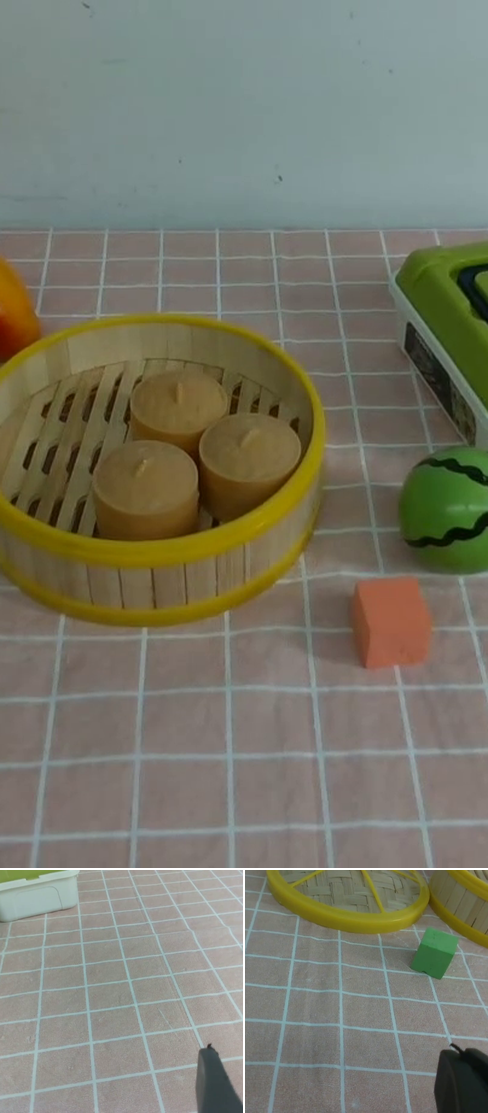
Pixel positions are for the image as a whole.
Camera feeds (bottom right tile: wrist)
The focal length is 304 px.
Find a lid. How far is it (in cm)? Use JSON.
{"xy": [342, 917], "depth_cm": 37.4}
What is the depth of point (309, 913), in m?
0.38
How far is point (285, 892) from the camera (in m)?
0.39
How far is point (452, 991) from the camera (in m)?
0.34
